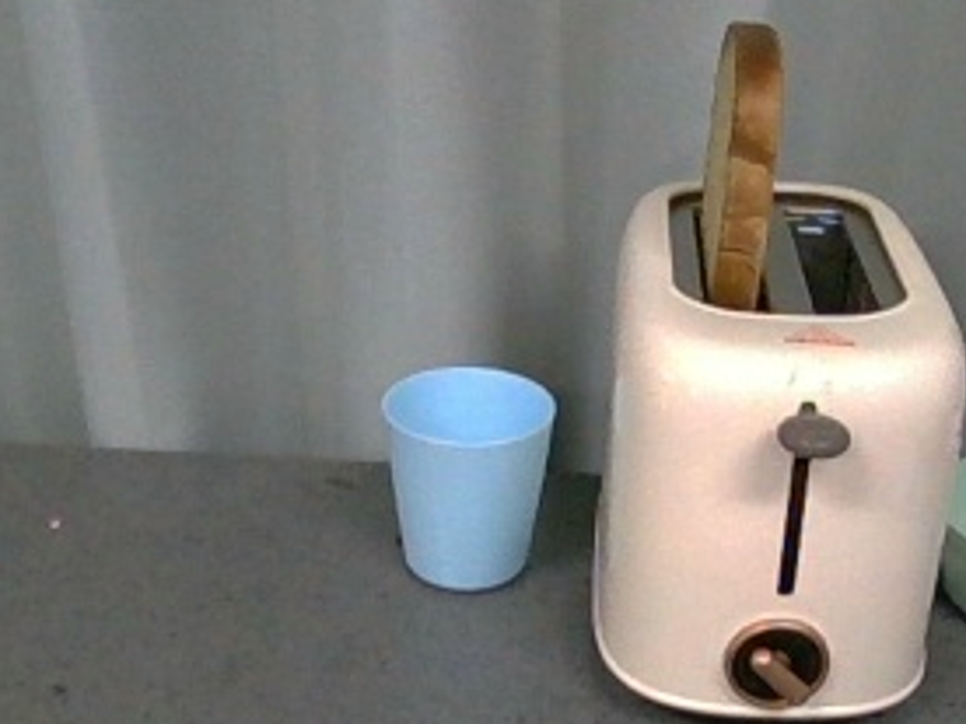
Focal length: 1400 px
Does hugging the left side of the frame give more or less clearance from the toaster than hugging the right side? Answer: More.
If a hook dragged the toaster horizontally until it lined up with the picture's centre, would it move right or left? Answer: Left.
